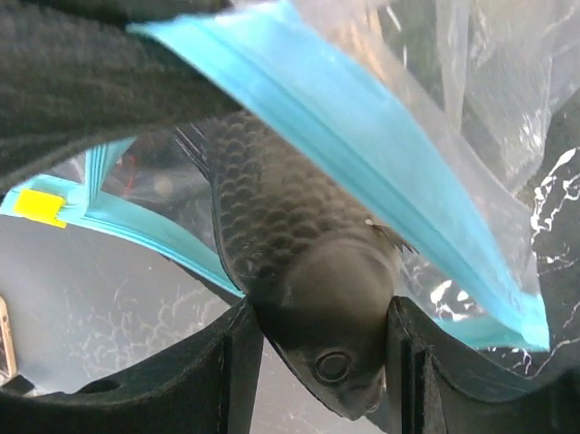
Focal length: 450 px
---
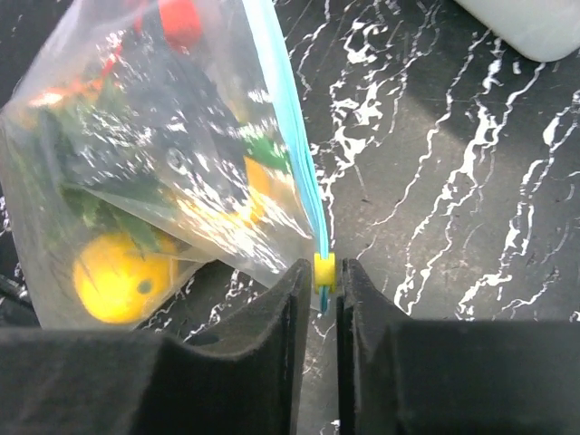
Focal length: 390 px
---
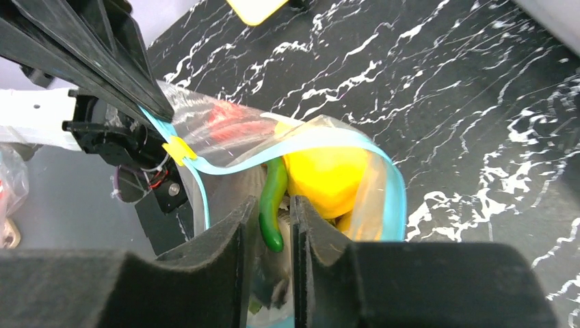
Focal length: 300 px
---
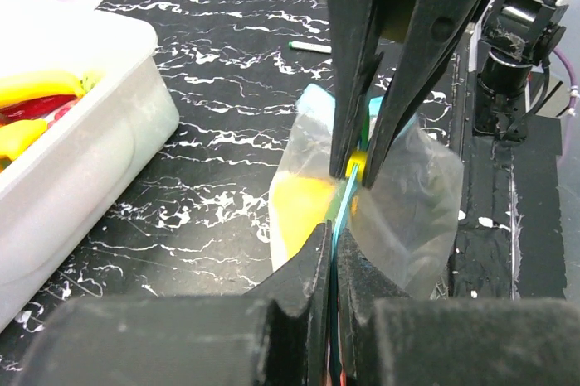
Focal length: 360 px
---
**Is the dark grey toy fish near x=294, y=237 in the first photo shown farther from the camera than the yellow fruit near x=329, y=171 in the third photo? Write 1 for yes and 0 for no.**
0

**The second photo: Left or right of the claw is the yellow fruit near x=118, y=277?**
Left

